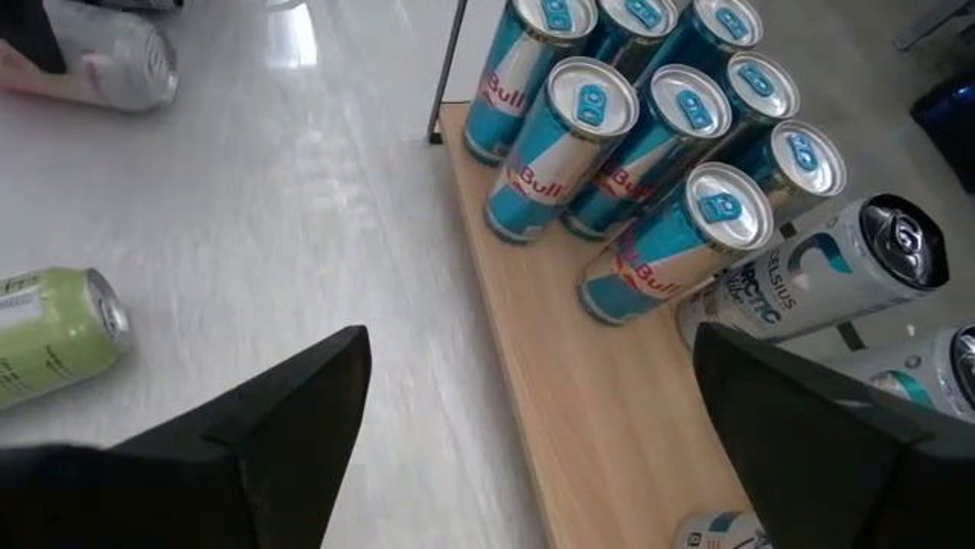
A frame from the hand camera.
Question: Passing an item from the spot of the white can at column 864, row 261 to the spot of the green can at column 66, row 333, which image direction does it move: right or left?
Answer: Left

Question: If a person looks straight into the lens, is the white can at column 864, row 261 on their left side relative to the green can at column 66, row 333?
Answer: Yes

